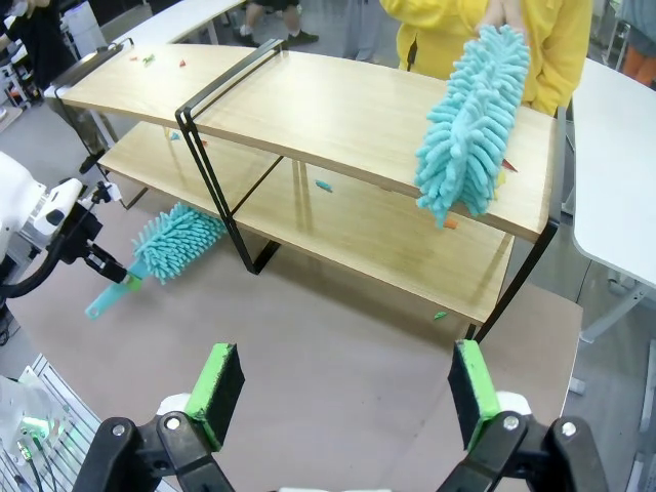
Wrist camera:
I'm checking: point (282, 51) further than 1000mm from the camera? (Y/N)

N

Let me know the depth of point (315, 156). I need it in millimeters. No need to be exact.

It's about 452mm away.

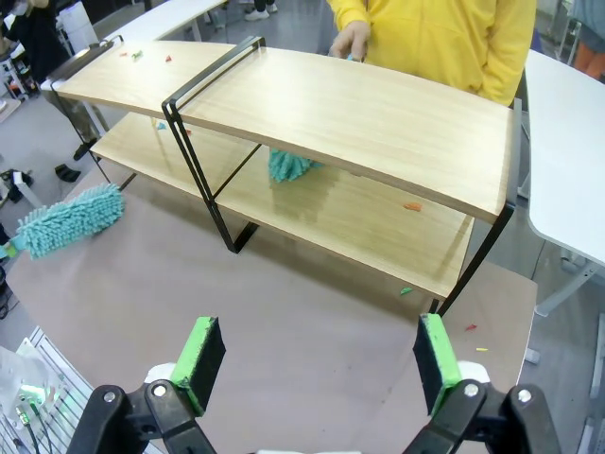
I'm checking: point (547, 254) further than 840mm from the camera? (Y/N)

Y

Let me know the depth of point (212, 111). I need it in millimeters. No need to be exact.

It's about 529mm away.

